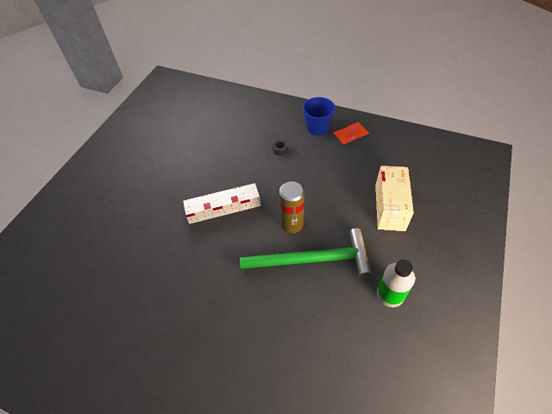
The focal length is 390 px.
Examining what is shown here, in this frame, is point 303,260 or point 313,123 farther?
point 313,123

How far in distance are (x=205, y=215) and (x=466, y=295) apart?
59.7 cm

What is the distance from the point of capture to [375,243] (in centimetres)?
88.5

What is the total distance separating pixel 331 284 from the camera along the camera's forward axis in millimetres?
832

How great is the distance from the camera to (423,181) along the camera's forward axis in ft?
3.231

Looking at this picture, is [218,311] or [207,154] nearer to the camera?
[218,311]

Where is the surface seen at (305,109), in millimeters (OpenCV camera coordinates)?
(82, -270, 1072)

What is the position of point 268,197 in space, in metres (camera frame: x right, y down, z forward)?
(-0.018, -0.025, 0.974)

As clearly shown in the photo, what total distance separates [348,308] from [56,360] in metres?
0.587

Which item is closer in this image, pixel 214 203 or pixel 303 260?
pixel 303 260

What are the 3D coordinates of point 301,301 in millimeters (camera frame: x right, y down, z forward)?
(53, 197, 812)

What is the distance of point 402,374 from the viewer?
0.721 m

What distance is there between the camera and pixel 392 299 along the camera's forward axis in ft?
2.516

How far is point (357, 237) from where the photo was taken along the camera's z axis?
2.840ft

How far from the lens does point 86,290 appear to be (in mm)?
845

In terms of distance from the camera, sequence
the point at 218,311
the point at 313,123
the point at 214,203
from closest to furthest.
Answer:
the point at 218,311
the point at 214,203
the point at 313,123

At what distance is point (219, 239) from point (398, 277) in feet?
1.337

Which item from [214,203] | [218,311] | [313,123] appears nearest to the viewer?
[218,311]

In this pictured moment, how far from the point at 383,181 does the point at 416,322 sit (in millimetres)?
312

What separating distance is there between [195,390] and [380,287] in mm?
405

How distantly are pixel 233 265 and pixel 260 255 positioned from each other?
67mm

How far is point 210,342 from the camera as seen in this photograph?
769 mm

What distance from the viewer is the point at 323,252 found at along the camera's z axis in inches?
33.40
